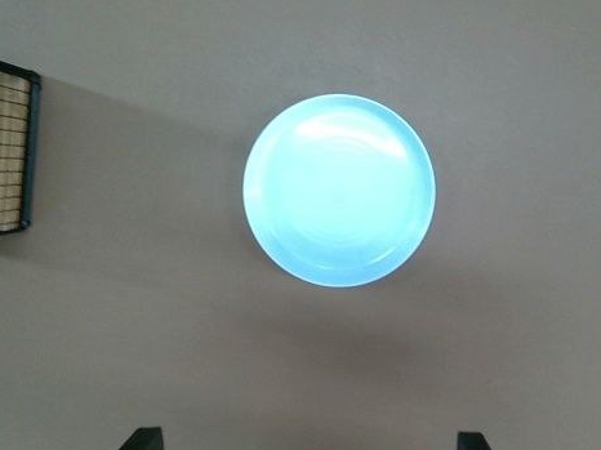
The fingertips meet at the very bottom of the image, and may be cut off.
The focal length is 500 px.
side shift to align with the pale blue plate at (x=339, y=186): right by 0.006 m
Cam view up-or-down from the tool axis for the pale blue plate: up
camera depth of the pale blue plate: 0.496 m
